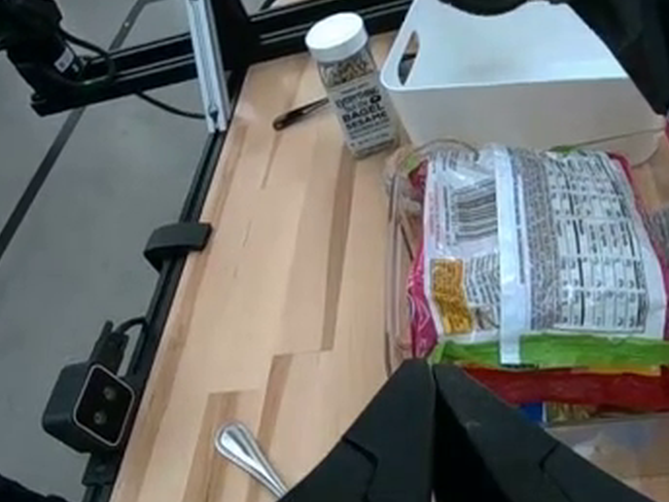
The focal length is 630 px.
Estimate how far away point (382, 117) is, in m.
0.493
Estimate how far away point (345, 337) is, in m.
0.428
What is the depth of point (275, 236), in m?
0.511
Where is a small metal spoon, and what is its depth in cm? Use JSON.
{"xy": [238, 444], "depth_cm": 39.7}
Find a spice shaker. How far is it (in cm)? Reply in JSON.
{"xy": [337, 37], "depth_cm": 43.8}
